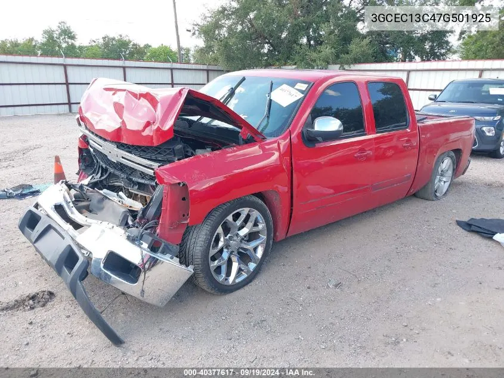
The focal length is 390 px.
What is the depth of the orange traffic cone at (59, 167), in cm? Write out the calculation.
Endpoints: (56, 155), (56, 183)
True size ≈ 28.6 cm
Apparent size = 183 - 155 = 28 px
Distance from the camera = focal length * true size / apparent size = 390 * 28.6 / 28 = 398.4 cm
